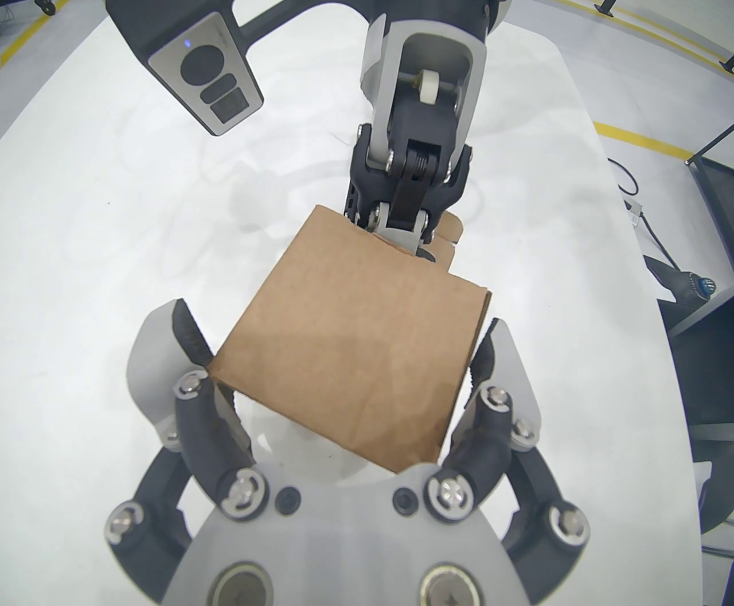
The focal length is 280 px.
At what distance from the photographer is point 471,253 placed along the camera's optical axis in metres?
0.217

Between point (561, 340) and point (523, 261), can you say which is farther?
point (523, 261)

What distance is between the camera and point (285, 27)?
0.953ft

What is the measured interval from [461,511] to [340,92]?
32.9 cm

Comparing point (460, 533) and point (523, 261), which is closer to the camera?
point (460, 533)

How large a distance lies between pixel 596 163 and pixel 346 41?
0.313 m

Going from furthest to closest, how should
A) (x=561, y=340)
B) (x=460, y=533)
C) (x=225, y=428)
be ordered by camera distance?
1. (x=561, y=340)
2. (x=225, y=428)
3. (x=460, y=533)

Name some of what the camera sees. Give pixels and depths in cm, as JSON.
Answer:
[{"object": "carton", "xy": [350, 396], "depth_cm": 8.9}]

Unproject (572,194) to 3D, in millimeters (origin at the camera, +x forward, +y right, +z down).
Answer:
(261, 220, -113)

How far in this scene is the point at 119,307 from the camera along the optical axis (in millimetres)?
165

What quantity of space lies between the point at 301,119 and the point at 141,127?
0.135 metres

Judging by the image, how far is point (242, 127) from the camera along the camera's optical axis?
23.0 centimetres

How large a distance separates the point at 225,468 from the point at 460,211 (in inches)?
9.45

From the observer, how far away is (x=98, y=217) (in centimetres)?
18.4

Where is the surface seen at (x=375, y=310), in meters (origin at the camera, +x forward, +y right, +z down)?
(0.100, 0.009, 0.001)

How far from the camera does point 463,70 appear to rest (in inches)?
3.79

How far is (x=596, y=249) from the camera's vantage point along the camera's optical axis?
24.0 centimetres

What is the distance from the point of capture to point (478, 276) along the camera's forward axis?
210 mm
